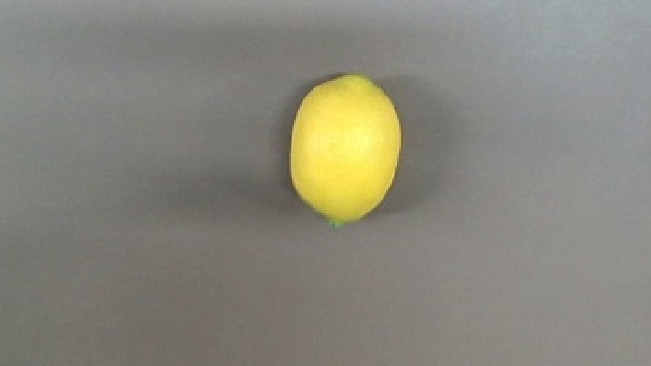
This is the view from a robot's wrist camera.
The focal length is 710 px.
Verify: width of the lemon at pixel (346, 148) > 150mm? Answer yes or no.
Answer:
No
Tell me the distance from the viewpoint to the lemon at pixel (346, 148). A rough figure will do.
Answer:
Approx. 376mm
